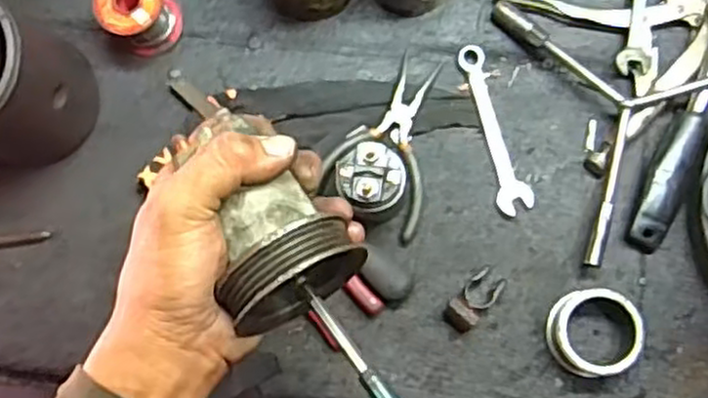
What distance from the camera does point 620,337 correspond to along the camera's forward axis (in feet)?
1.80

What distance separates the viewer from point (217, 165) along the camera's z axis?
0.32 m

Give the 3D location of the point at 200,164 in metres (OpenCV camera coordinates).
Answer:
(-0.068, -0.015, 0.325)

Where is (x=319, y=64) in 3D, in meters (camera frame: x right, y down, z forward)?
(-0.028, -0.112, 0.612)

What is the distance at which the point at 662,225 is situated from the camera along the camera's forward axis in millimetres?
555

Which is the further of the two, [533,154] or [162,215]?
[533,154]

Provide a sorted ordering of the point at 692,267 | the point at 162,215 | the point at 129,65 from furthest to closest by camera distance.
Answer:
the point at 129,65
the point at 692,267
the point at 162,215

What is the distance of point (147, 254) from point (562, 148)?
372mm

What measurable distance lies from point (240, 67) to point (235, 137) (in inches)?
11.69

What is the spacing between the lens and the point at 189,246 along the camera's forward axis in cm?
32.3

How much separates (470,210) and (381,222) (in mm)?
72

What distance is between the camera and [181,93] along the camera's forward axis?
60.8 centimetres

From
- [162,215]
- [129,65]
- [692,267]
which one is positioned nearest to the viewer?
[162,215]

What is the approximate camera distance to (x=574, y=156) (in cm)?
58.3

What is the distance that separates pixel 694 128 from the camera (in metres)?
0.56

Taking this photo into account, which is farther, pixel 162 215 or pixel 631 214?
pixel 631 214

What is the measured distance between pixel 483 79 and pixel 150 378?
38.0 cm

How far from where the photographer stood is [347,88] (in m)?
0.60

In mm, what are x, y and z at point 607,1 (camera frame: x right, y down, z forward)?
(214, -167, 615)

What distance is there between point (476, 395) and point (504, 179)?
6.61 inches

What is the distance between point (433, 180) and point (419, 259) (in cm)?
6.4

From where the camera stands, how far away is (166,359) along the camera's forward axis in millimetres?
332
